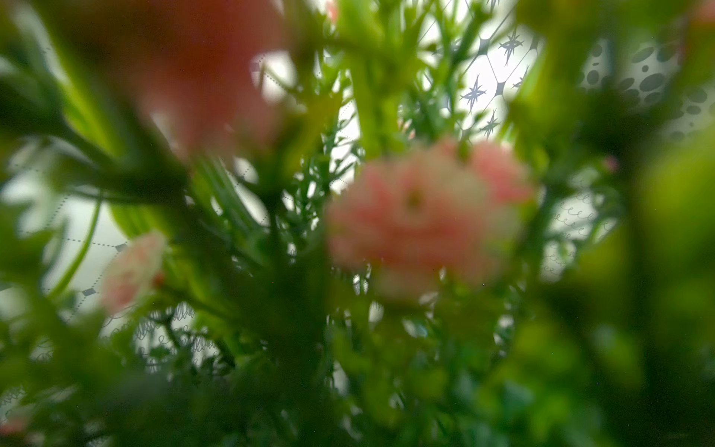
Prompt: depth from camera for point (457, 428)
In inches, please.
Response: Roughly 3.2 inches.

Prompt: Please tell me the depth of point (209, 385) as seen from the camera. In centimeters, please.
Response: Roughly 10.1 centimeters.

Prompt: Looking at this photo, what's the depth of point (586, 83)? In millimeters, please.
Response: Roughly 94 millimeters.

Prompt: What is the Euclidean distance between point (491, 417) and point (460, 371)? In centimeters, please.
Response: Roughly 1.6 centimeters.

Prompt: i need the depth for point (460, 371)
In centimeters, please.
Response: Roughly 7.9 centimeters.

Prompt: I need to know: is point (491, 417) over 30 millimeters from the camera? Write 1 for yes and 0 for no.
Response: 1

